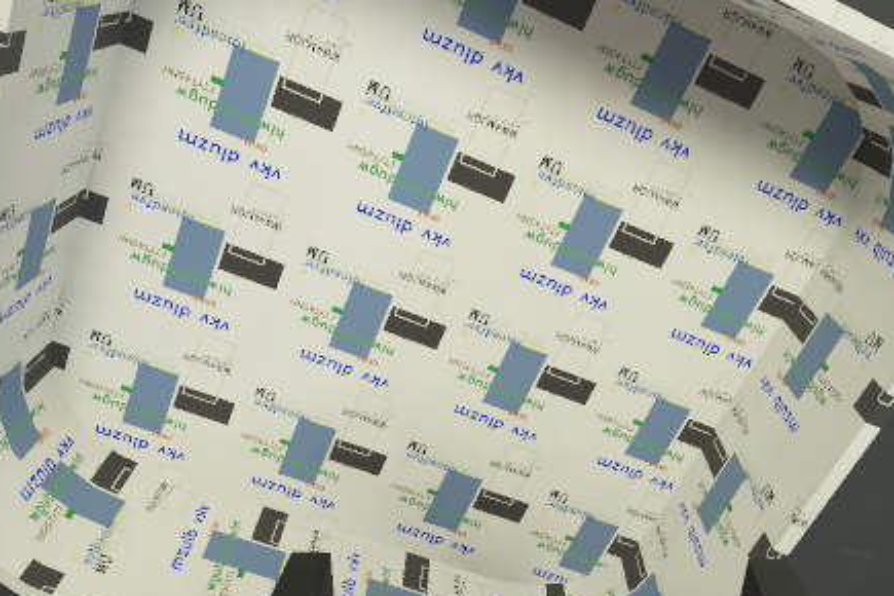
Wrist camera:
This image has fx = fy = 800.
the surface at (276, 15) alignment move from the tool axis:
Left by 7.2 centimeters and up by 6.7 centimeters
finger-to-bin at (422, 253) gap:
16.4 centimeters
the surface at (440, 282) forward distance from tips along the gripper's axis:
16.0 centimeters
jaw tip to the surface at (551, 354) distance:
16.8 centimeters
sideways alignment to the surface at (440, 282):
Left by 2.5 centimeters
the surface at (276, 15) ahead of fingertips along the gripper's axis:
16.2 centimeters
